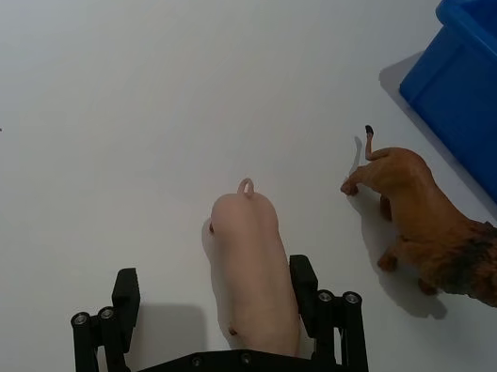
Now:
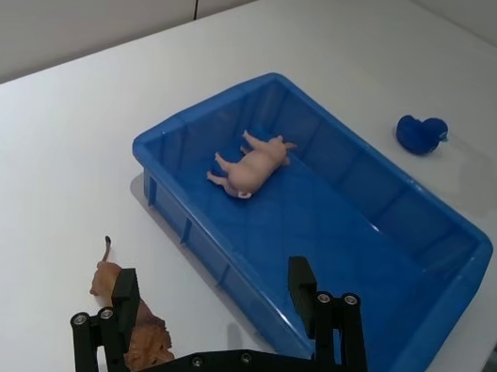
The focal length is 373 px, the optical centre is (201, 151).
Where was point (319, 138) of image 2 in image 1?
out of view
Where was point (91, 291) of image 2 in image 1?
[344, 188]
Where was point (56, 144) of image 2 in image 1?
[286, 14]
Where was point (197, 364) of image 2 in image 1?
on the gripper
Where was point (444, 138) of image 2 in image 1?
out of view
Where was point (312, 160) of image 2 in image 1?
out of view
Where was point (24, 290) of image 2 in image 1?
[263, 169]
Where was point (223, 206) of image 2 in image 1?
out of view
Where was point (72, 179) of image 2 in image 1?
[307, 56]
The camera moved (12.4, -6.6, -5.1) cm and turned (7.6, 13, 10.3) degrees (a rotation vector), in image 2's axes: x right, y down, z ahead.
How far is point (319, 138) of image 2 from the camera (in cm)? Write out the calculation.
In image 1: out of view, so can't triangulate
Depth by eye ≈ 36.0 cm
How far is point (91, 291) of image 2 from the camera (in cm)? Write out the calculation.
In image 1: (344, 188)
Lens distortion: small
Without the rotation = (344, 188) rotated by (-7.6, -13, -10.3) degrees = (264, 217)
Disparity in x = 264 − 91 = 173 px
Pixels from centre = 264 − 201 = 63 px
Depth = (focal length × move right − pixels from centre × move ahead) / disparity = (373 × 12.4 − 63 × (-5.1)) / 173 = (4625.2 − (-321.3)) / 173 = 4946.5 / 173 = 28.6 cm
